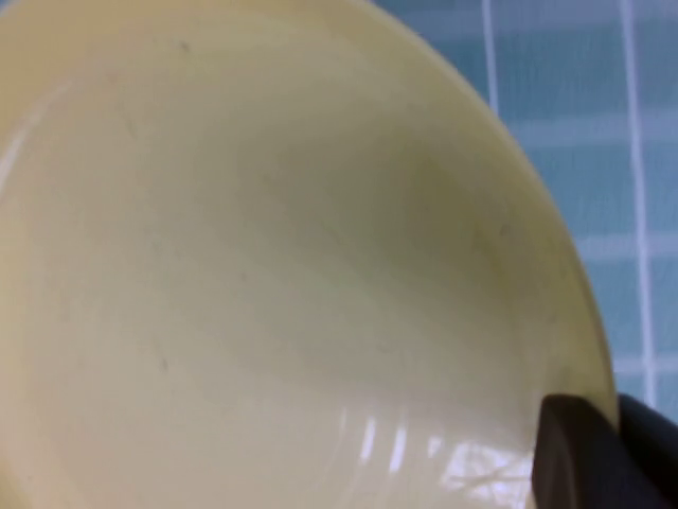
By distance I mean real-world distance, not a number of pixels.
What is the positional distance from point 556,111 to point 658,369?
0.10 metres

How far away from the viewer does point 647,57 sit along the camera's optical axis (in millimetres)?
239

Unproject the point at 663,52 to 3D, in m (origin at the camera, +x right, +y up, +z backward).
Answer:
(0.123, 0.077, -0.238)

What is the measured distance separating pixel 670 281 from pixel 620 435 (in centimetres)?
16.5

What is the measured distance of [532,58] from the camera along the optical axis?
0.24 metres

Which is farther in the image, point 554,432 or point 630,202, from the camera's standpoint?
point 630,202

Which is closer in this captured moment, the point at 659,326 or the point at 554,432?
the point at 554,432

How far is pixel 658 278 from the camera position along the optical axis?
242mm

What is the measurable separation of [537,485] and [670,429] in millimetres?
28

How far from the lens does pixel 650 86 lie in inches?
9.41

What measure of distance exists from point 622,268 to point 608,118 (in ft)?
0.19

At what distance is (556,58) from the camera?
0.24 m

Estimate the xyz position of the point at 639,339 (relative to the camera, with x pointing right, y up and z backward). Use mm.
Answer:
(116, -29, -243)

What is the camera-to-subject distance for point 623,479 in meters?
0.08

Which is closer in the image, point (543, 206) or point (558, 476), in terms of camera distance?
point (558, 476)

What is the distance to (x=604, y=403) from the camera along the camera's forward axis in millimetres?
109

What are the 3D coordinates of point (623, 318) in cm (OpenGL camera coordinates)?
(11.0, -2.1, -24.3)

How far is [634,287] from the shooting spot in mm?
242

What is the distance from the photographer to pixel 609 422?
101 mm

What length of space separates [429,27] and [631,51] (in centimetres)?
7.5
